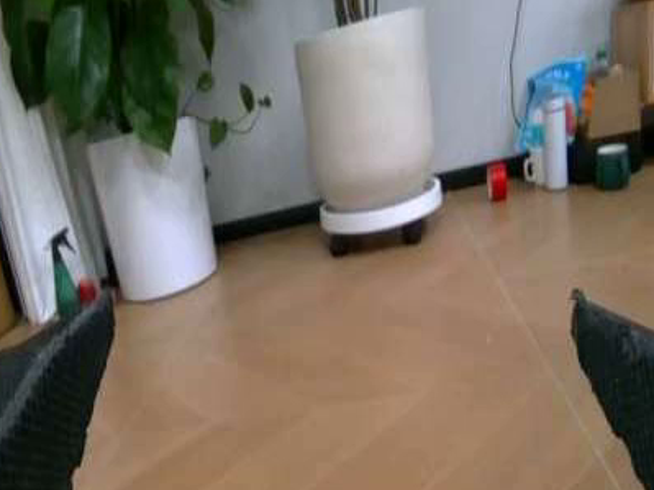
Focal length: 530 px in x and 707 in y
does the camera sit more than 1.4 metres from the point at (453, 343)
No

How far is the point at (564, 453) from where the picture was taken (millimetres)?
Roughly 768 millimetres

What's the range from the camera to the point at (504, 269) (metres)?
Roughly 1.368 metres

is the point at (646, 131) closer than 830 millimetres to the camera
No

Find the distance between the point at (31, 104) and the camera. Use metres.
Roughly 1.709 metres

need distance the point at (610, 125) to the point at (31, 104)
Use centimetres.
Roughly 186.5 centimetres

